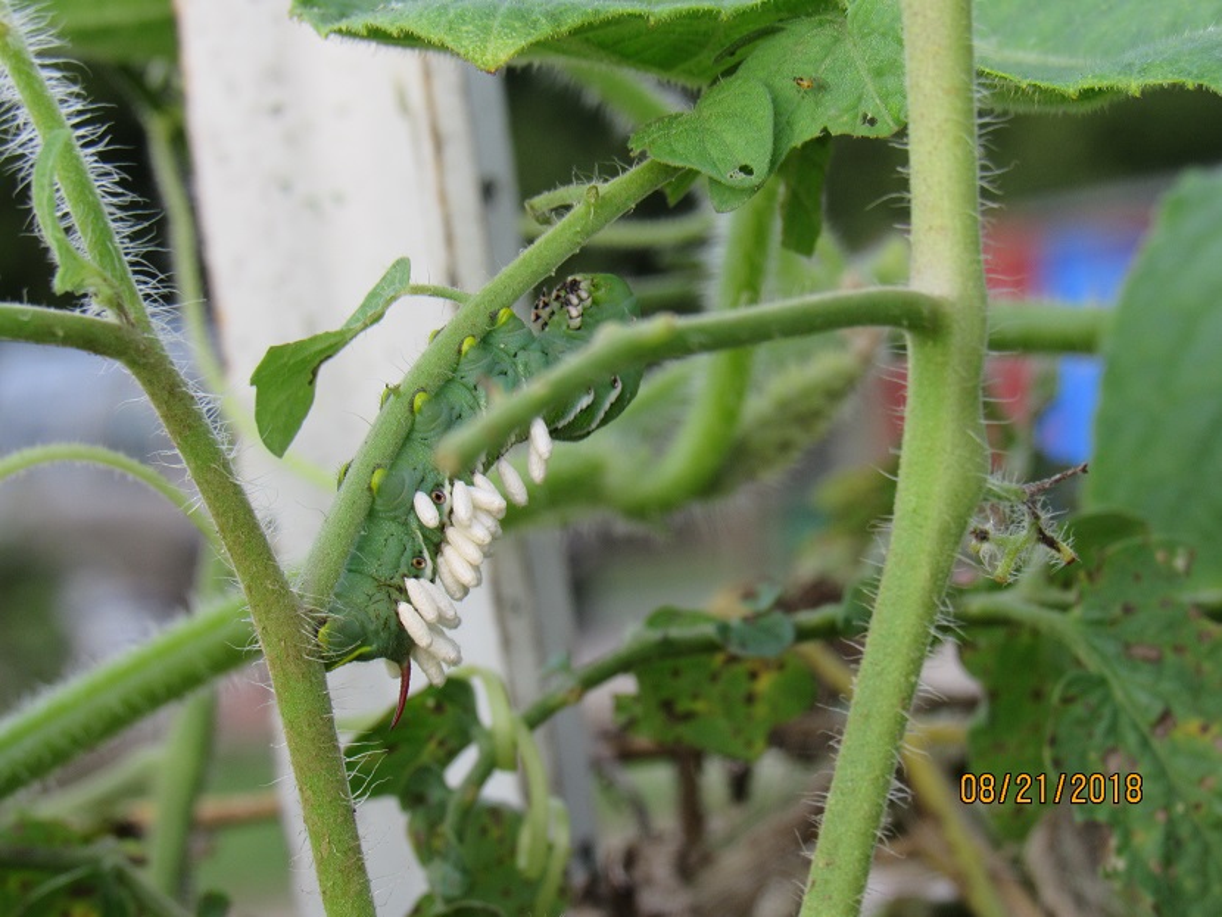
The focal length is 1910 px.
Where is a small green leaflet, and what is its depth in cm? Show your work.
Pixel: (308, 358)
Edges: (258, 424), (408, 261)
Apparent span = √((408 − 258)² + (424 − 261)²) = 222 px
True span ≈ 3.0 cm
Distance from the camera = focal length × true span / apparent span = 1910 × 3.0 / 222 = 25.8 cm
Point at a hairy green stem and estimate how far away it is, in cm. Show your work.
Pixel: (680, 345)
Edges: (438, 446), (937, 301)
Apparent span = √((937 − 438)² + (446 − 301)²) = 520 px
True span ≈ 5.7 cm
Distance from the camera = focal length × true span / apparent span = 1910 × 5.7 / 520 = 20.9 cm
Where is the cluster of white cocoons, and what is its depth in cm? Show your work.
Pixel: (463, 554)
Edges: (412, 657), (536, 418)
Apparent span = √((536 − 412)² + (657 − 418)²) = 269 px
True span ≈ 3.4 cm
Distance from the camera = focal length × true span / apparent span = 1910 × 3.4 / 269 = 24.1 cm
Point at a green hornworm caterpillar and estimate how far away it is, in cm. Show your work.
Pixel: (464, 512)
Edges: (332, 667), (597, 274)
Apparent span = √((597 − 332)² + (667 − 274)²) = 474 px
True span ≈ 6.0 cm
Distance from the camera = focal length × true span / apparent span = 1910 × 6.0 / 474 = 24.2 cm
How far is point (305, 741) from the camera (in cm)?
22.9
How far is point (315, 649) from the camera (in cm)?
23.4
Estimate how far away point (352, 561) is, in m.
0.242
